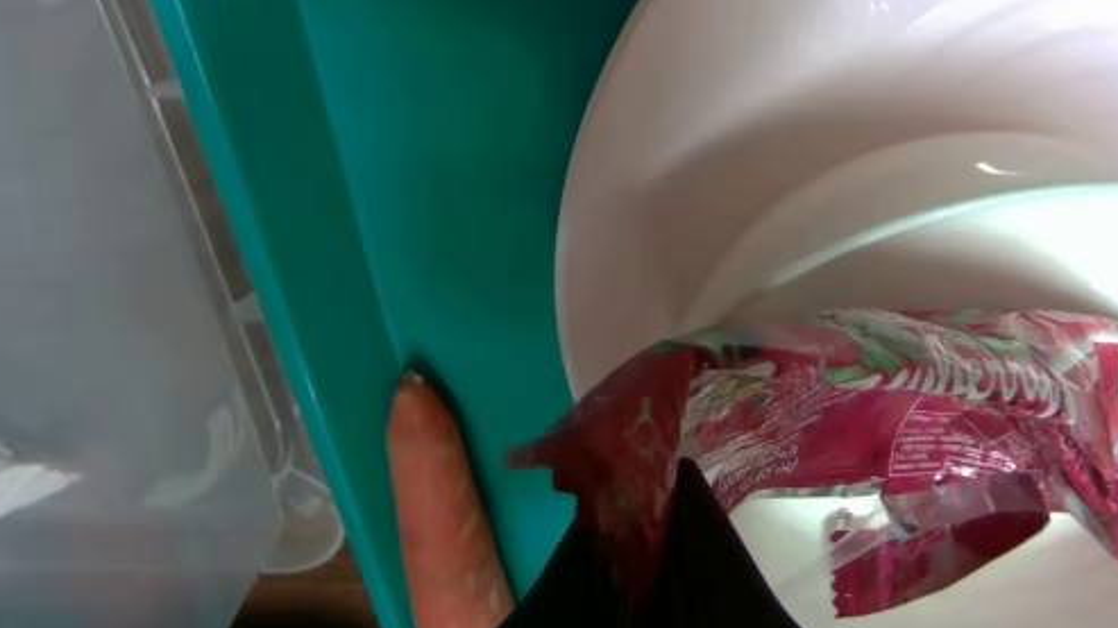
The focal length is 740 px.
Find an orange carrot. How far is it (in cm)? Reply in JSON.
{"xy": [450, 552], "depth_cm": 16.3}
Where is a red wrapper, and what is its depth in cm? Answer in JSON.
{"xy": [998, 416], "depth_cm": 11.3}
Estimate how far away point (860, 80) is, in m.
0.120
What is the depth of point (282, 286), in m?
0.136
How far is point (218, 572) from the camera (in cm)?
19.5
